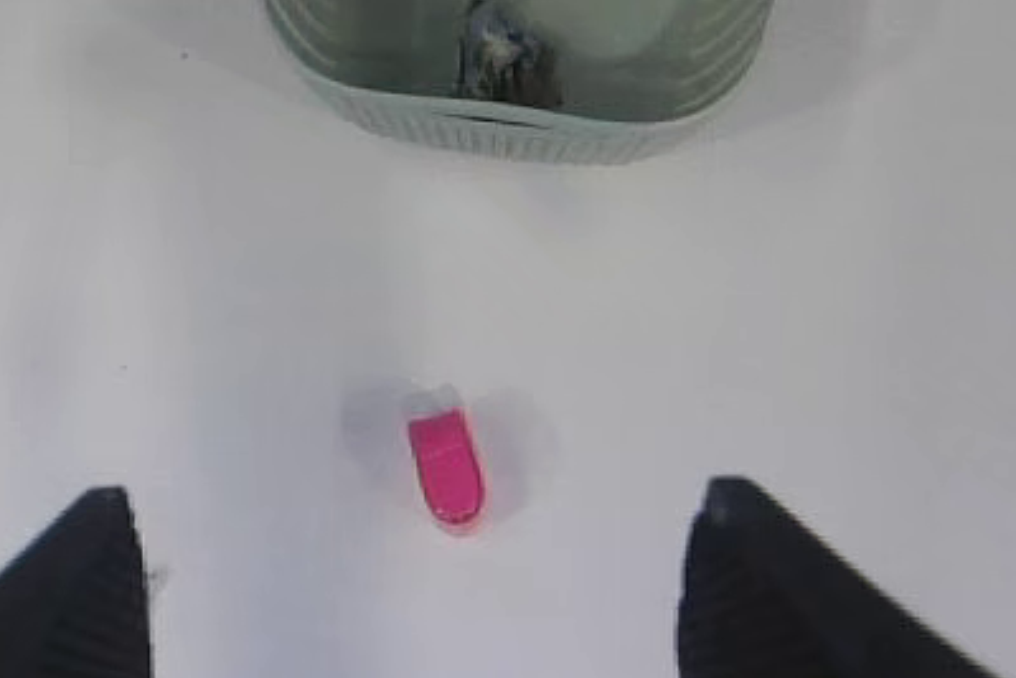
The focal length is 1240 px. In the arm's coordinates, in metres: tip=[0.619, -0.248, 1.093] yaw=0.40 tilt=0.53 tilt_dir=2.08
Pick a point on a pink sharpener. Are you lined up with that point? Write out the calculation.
Pink sharpener: at (443, 443)
Spot straight below the gripper: (445, 420)
Offset right in the image ≈ -0.001 m
Offset up in the image ≈ -0.007 m
Image right, in the arm's axes = (cos(yaw), sin(yaw)) = (cos(0.40), sin(0.40)) = (0.921, 0.389)
Image up, in the arm's axes = (-sin(yaw), cos(yaw)) = (-0.389, 0.921)
Move = offset right * image right + offset up * image up = -0.001 * (0.921, 0.389) + (-0.007) * (-0.389, 0.921) = (0.002, -0.007) m
Target = tip + move = (0.619, -0.248) + (0.002, -0.007) = (0.621, -0.255) m
Length of the move = sqrt(0.002^2 + (-0.007)^2) = 0.007 m
Lined up (within 0.02 m)? 0.007 < 0.02, so yes
